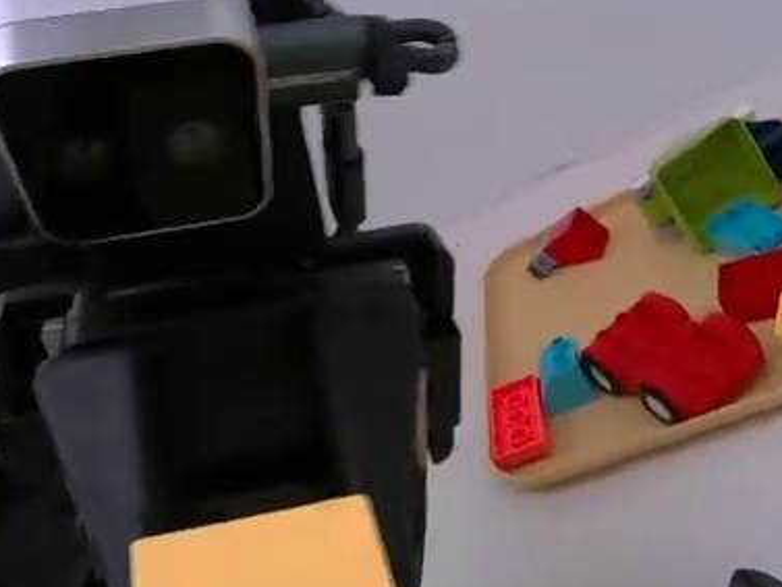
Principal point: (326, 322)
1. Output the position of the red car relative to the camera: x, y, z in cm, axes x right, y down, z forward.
(18.9, 2.2, 42.2)
